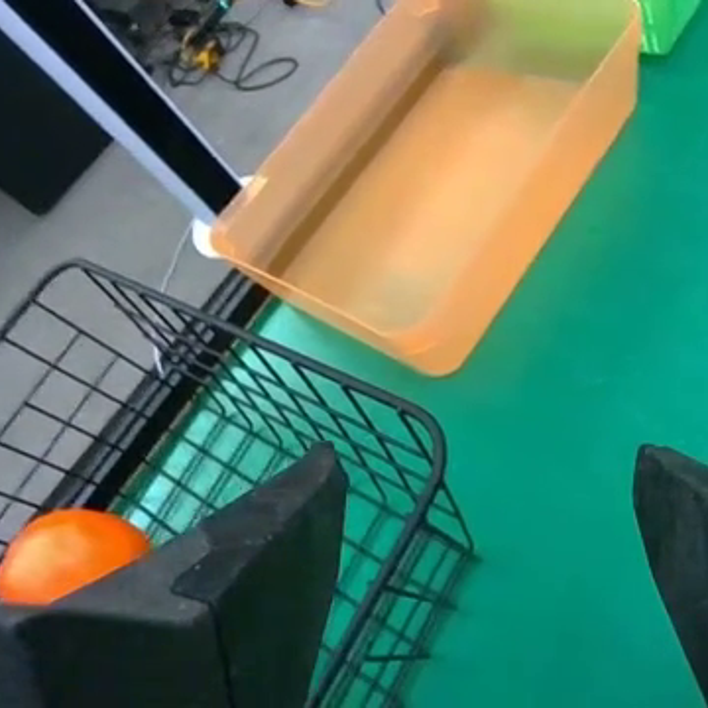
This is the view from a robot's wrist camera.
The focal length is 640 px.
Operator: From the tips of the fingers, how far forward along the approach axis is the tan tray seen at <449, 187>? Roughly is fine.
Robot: The approach-axis offset between the TCP and the tan tray seen at <449, 187> is 36 cm.
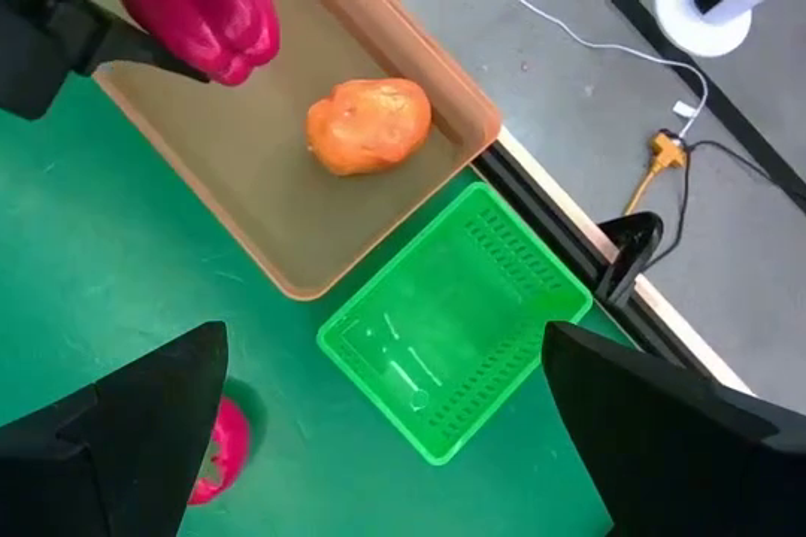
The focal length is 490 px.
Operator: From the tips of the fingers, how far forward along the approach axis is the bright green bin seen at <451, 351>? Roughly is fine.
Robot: The approach-axis offset between the TCP and the bright green bin seen at <451, 351> is 22 cm.
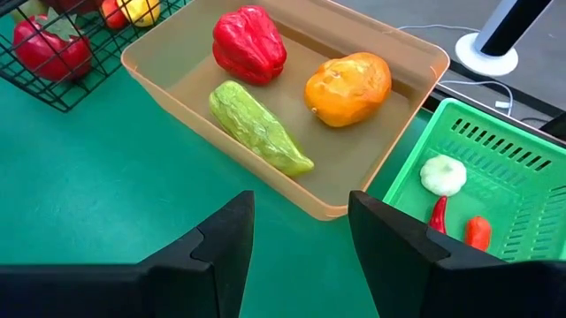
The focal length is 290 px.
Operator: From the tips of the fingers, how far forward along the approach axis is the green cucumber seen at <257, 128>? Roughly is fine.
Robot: The approach-axis offset between the TCP and the green cucumber seen at <257, 128> is 15 cm.
